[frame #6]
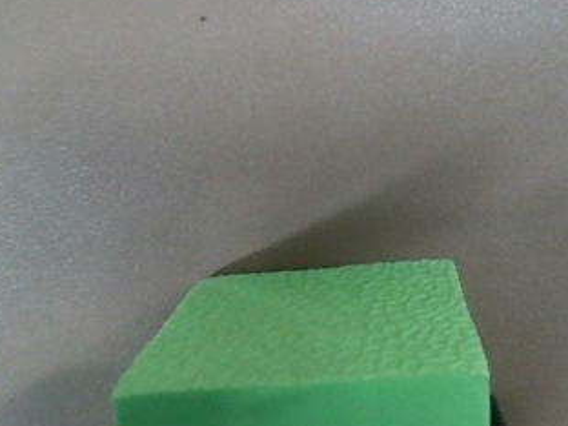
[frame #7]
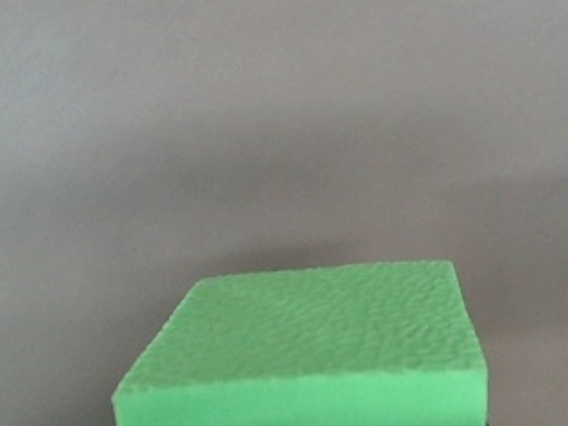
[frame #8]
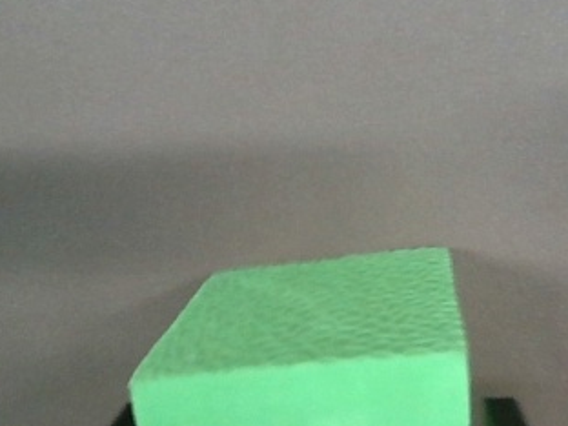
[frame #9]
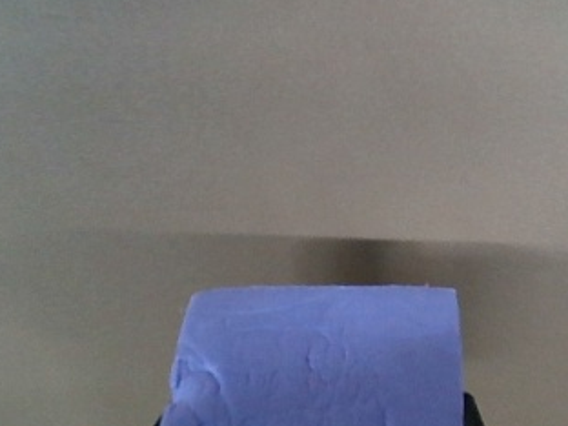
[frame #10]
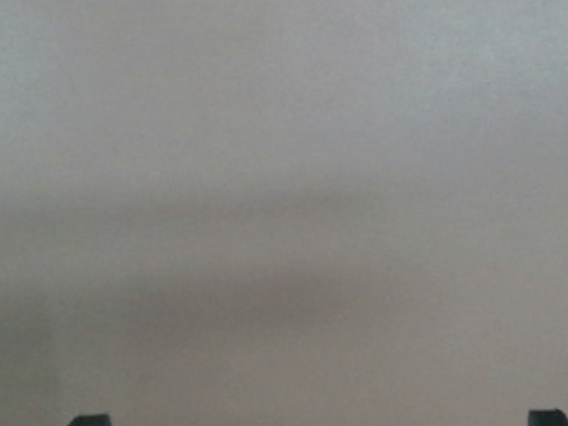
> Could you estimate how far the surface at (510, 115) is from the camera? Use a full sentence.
From the viewpoint of this photo, the surface at (510, 115) is 600 mm away.
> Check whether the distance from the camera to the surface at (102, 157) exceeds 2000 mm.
no
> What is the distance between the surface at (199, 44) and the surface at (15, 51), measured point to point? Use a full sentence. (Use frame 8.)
distance from the surface at (199, 44) to the surface at (15, 51) is roughly 46 mm
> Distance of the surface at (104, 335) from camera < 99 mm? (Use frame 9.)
no
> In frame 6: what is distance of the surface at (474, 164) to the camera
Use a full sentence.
The surface at (474, 164) has a depth from the camera of 162 mm.
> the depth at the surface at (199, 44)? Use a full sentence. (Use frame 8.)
In camera coordinates, the surface at (199, 44) has a depth of 171 mm.
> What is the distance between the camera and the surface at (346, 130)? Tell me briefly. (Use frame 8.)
The surface at (346, 130) sits 171 mm from the camera.
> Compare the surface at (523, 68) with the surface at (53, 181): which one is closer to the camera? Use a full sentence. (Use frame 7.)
Comparing the surface at (523, 68) and the surface at (53, 181), the smaller distance from the camera belongs to the surface at (523, 68).
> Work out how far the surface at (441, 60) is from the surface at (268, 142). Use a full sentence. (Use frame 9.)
The distance of the surface at (441, 60) from the surface at (268, 142) is about 48 mm.
